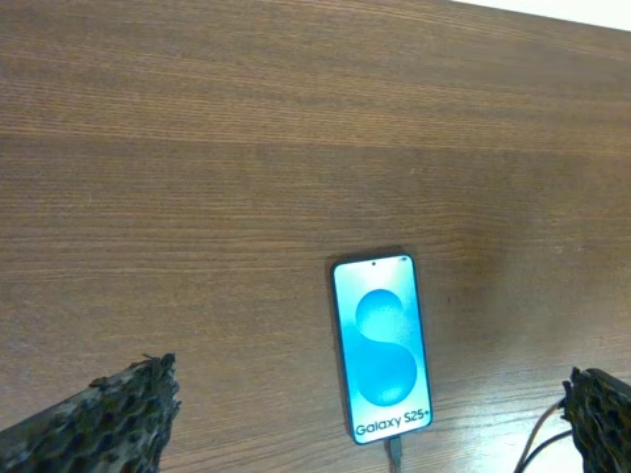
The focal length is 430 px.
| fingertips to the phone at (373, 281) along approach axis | 246 mm |
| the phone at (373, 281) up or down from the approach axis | down |
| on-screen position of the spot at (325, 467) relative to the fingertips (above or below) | below |
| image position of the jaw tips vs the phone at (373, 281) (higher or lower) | lower |
